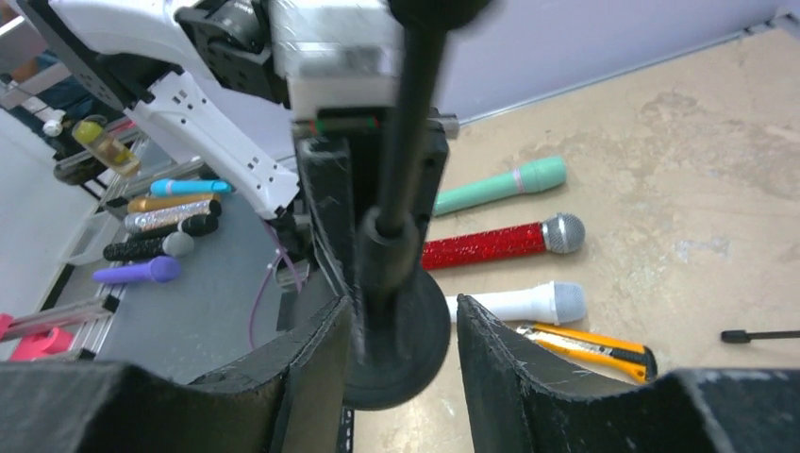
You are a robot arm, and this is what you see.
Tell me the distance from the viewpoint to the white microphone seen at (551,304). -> 0.446m
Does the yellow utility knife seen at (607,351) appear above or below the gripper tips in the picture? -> Below
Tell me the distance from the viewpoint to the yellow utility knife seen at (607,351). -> 0.426m
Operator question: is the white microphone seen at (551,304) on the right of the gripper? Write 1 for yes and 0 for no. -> 1
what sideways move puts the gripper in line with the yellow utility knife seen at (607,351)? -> Right by 0.211m
